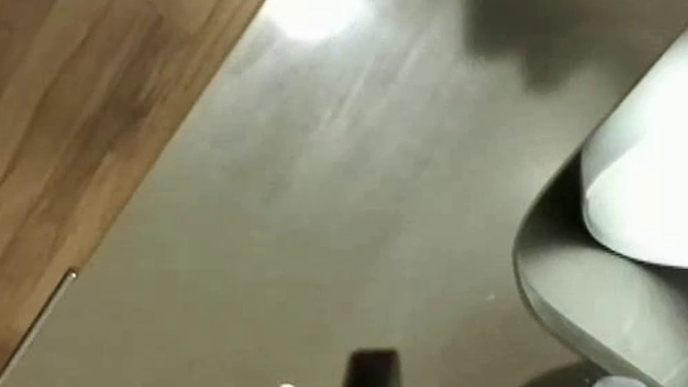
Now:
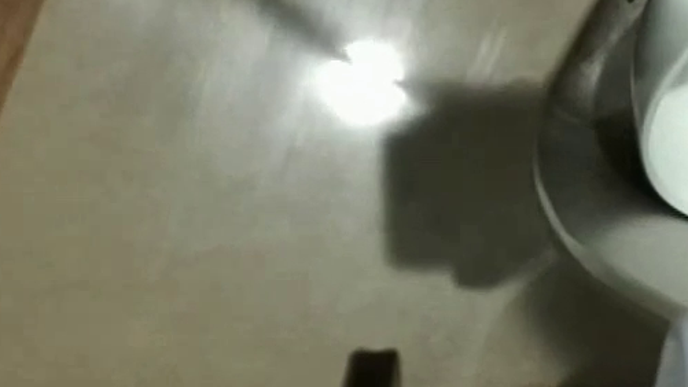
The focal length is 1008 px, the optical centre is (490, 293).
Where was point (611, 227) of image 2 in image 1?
[552, 256]
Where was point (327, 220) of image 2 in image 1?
[368, 267]
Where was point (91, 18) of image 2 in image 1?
[224, 115]
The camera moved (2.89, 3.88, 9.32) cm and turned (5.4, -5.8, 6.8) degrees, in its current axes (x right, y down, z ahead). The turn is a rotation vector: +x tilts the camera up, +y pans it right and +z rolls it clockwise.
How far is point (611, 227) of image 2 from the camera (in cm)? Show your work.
Same point in image 1: (552, 256)
Lens distortion: small
With the camera's turn undone = (552, 256) rotated by (-5.4, 5.8, -6.8) degrees = (656, 338)
Disparity in y = 338 - 227 = 111 px
Pixels from centre = 338 - 293 = 45 px
Depth = (focal length * move down - pixels from centre * move ahead) / disparity = (1008 * 3.88 - 45 * 9.32) / 111 = (3911.04 - 419.4) / 111 = 3491.64 / 111 = 31.5 cm
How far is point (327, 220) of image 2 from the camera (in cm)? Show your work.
Same point in image 1: (368, 267)
Lens distortion: small
With the camera's turn undone = (368, 267) rotated by (-5.4, 5.8, -6.8) degrees = (474, 370)
Disparity in y = 370 - 220 = 150 px
Pixels from centre = 370 - 293 = 77 px
Depth = (focal length * move down - pixels from centre * move ahead) / disparity = (1008 * 3.88 - 77 * 9.32) / 150 = (3911.04 - 717.64) / 150 = 3193.4 / 150 = 21.3 cm
